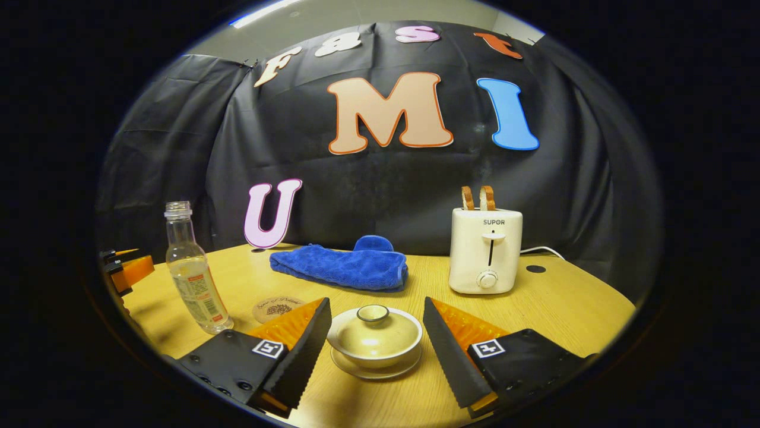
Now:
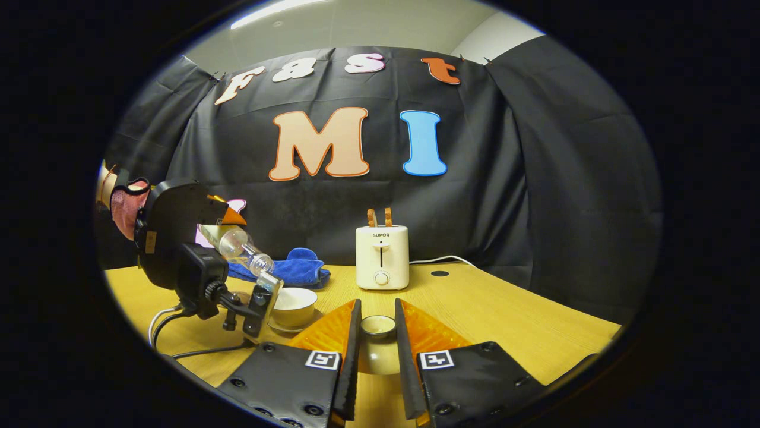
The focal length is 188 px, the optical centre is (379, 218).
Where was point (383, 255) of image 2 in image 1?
[493, 249]
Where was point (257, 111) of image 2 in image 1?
[306, 84]
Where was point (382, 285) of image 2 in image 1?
[486, 288]
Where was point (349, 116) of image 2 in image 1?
[419, 81]
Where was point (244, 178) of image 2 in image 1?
[299, 155]
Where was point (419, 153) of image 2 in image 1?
[507, 124]
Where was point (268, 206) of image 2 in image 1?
[329, 185]
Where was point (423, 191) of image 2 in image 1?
[516, 168]
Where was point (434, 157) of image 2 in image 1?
[524, 130]
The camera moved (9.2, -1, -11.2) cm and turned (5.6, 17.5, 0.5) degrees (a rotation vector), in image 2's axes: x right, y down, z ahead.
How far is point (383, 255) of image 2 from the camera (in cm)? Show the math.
Match in image 1: (493, 249)
Lens distortion: too large to triangulate
Depth by eye ~ 42.2 cm
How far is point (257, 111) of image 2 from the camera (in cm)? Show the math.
Match in image 1: (306, 84)
Lens distortion: too large to triangulate
Depth by eye ~ 60.0 cm
